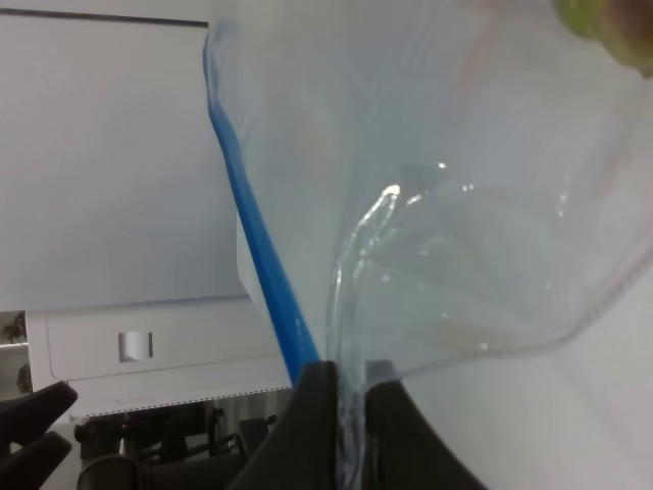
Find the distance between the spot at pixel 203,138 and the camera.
Around 83.3 cm

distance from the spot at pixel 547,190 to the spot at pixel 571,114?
Around 3.4 cm

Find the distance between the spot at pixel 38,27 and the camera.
Around 72.6 cm

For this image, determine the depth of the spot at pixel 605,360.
Around 23.4 cm

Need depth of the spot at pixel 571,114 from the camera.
Around 25.6 cm

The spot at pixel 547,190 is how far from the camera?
Around 27.3 cm

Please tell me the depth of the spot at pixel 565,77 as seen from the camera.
Around 25.6 cm

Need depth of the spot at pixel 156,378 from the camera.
Around 128.5 cm

